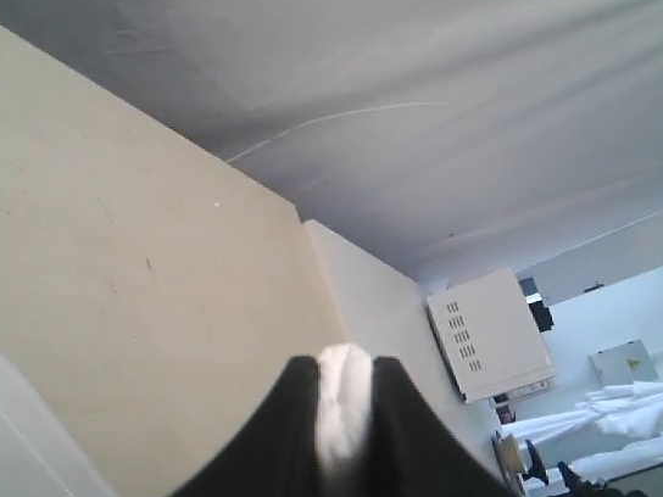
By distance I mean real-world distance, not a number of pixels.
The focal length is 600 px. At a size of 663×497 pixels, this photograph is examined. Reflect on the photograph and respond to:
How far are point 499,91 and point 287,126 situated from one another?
15.27 inches

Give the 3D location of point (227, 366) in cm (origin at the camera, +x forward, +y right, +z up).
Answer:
(55.9, -9.6, -10.9)

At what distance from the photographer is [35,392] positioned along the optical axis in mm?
336

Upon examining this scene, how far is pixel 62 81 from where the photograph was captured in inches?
19.28

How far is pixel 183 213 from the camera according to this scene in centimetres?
59.8

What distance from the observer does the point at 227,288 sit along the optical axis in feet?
2.040

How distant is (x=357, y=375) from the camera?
10.7 cm

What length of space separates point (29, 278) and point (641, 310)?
18.882 ft

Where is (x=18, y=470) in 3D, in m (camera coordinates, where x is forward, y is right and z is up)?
(0.312, -0.159, -0.113)

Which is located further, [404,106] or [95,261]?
[404,106]

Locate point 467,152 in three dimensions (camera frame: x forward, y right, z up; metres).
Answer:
(1.231, 0.280, 0.198)

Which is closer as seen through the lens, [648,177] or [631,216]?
[648,177]

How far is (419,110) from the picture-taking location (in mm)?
1013

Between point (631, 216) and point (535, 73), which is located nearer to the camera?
point (535, 73)

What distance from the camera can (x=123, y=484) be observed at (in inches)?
14.95

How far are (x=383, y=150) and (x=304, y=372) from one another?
1.023m

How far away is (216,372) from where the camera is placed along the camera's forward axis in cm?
53.6

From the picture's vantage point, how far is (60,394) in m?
0.361

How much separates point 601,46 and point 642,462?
10.311ft

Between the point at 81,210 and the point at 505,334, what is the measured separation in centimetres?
132.7

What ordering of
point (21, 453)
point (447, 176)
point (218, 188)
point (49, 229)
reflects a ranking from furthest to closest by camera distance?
point (447, 176), point (218, 188), point (49, 229), point (21, 453)

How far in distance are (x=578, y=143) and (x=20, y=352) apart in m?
1.296

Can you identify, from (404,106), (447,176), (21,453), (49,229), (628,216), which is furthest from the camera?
(628,216)
